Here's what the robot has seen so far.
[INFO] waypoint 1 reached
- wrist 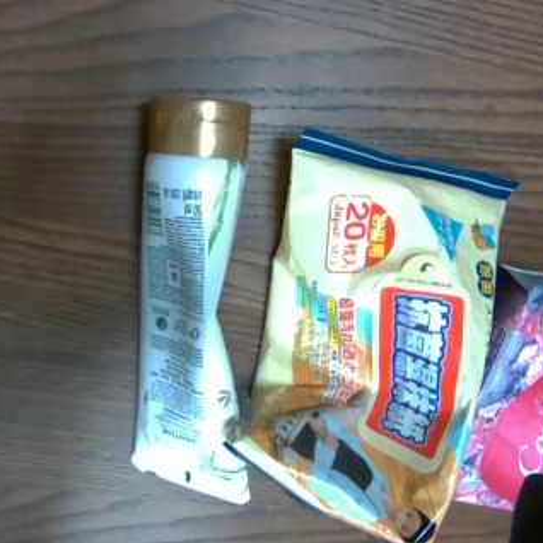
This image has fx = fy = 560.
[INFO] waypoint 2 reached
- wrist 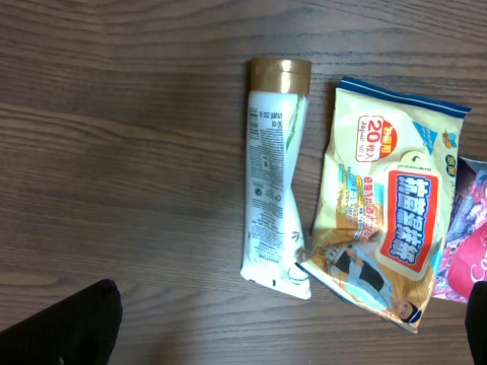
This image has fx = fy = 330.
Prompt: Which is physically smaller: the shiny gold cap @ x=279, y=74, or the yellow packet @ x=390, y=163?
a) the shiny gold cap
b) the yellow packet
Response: a)

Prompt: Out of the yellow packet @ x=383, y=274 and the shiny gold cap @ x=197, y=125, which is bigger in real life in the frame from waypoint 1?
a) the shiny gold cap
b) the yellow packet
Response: b)

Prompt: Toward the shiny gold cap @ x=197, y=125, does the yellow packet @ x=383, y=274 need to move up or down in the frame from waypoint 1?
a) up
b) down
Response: a)

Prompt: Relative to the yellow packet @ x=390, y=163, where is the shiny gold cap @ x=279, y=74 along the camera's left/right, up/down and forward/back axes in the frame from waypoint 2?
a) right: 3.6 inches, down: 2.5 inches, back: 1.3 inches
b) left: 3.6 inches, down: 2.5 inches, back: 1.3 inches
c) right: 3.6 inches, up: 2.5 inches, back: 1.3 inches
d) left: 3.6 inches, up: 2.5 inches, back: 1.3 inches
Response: d)

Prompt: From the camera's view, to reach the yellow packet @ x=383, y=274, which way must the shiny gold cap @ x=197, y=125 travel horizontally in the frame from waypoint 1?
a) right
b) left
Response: a)

